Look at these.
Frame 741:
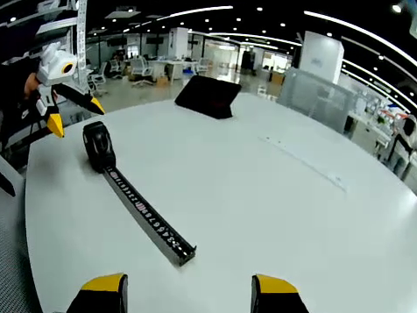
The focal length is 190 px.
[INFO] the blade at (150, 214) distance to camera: 23.0 centimeters
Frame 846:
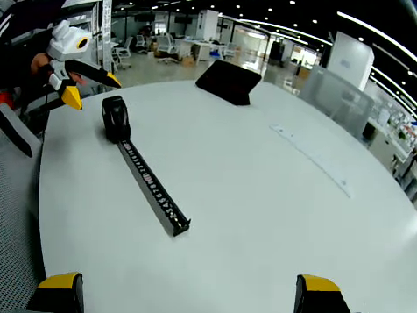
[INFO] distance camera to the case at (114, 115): 32.6 centimeters
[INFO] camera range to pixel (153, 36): 431.6 centimeters
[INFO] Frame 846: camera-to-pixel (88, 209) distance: 21.7 centimeters
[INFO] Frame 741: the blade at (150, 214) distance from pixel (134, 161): 14.7 centimeters
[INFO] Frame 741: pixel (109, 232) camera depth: 20.5 centimeters
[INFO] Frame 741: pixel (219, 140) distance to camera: 44.9 centimeters
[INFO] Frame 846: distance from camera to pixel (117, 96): 35.0 centimeters
